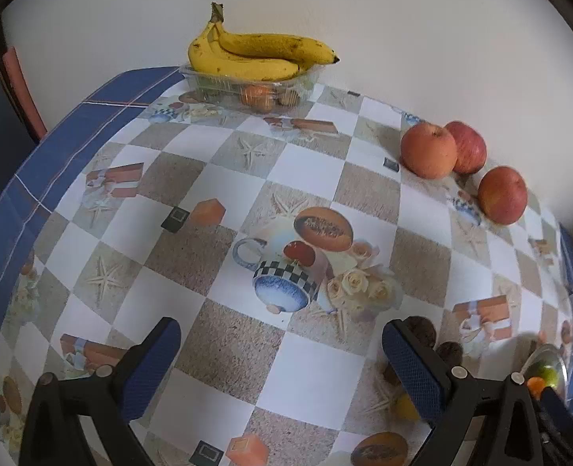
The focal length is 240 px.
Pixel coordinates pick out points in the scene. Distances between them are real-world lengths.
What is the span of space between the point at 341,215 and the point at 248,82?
0.194 m

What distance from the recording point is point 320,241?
0.666 ft

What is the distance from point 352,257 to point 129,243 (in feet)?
0.655

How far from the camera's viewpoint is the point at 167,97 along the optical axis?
315 mm

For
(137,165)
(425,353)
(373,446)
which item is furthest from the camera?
(137,165)

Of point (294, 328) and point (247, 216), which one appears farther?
point (247, 216)

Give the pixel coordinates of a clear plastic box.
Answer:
(212,84)

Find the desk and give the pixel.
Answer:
(315, 381)

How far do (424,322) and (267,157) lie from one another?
0.211m

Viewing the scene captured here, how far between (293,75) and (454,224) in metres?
0.258

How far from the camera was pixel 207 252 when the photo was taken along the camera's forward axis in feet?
0.630

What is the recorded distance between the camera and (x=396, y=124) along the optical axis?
0.312 meters

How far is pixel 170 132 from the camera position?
26.5cm

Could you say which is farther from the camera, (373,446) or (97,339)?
(97,339)

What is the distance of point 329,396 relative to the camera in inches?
5.66

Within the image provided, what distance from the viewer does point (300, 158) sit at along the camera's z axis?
24.7 cm

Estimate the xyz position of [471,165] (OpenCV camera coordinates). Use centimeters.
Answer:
(24.9, -9.5, 24.9)

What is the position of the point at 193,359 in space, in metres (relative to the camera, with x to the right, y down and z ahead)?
(-0.067, 0.091, 0.150)

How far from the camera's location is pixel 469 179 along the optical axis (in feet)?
0.911
